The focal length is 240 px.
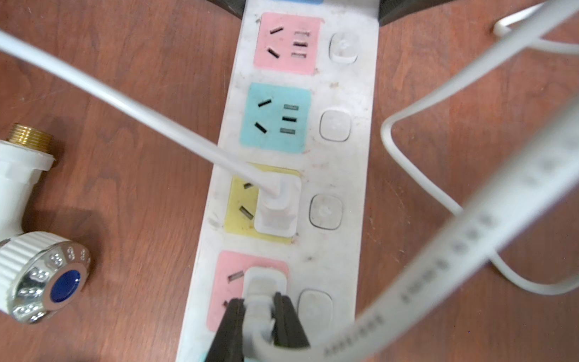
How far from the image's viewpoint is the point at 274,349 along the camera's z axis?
0.068m

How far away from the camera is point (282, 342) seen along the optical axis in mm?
71

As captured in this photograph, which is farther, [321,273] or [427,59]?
[427,59]

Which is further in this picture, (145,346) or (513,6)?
(513,6)

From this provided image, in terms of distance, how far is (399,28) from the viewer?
0.574 ft

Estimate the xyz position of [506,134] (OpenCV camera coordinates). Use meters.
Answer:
(0.137, -0.028, 0.167)

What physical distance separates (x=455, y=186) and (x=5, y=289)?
24.1 centimetres

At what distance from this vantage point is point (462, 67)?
173 mm

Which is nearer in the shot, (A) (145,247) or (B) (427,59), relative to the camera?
(A) (145,247)

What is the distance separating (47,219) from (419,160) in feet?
0.774

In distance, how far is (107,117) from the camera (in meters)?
0.147

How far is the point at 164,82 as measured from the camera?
154 millimetres

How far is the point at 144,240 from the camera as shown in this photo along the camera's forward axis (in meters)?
0.136

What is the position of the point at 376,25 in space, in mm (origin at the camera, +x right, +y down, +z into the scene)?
(44, -75, 128)

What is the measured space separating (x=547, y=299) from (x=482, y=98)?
116 millimetres

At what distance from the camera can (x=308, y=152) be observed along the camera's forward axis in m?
0.114

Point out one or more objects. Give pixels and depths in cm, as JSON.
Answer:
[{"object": "reddish wooden tabletop", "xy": [117, 79], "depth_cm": 15.2}, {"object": "white plastic tap", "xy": [7, 226], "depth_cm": 11.7}, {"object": "small white plug", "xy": [264, 285], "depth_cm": 9.5}, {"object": "long white plastic power strip", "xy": [344, 89], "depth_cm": 12.2}]
